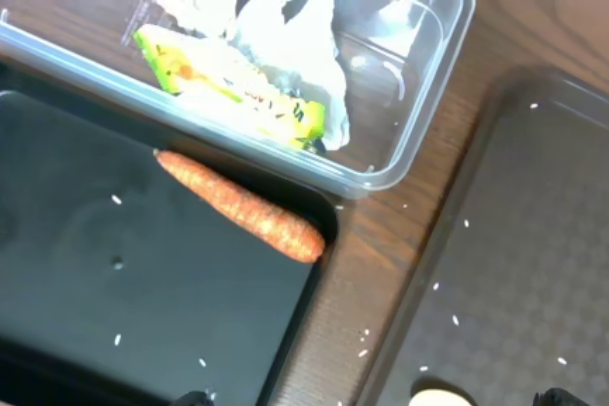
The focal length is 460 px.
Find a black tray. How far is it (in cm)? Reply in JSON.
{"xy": [33, 283], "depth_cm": 30.6}
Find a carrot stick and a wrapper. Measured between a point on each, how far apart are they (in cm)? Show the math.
Carrot stick: at (244, 210), depth ~ 30.1 cm
Wrapper: at (229, 90), depth ~ 28.7 cm
Offset in the image plane ~ 7.4 cm
Depth offset = 30.1 - 28.7 = 1.4 cm
Distance = sqrt(offset in the image plane**2 + depth offset**2) = sqrt(7.4**2 + 1.4**2) = 7.5 cm
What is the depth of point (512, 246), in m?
0.34
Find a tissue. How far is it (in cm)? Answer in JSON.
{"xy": [277, 35], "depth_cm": 29.8}
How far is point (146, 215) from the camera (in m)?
0.32
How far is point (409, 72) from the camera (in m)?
0.34
